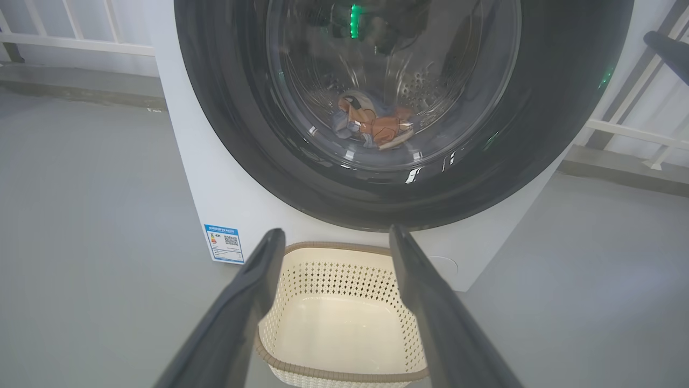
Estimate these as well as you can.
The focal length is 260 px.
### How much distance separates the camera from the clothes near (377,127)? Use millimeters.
399 mm

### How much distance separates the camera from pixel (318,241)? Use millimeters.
490 mm

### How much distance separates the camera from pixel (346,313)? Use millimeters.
495 mm

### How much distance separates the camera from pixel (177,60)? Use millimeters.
327 mm

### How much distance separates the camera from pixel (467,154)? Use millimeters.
355 mm

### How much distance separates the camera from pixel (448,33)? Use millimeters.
313 mm

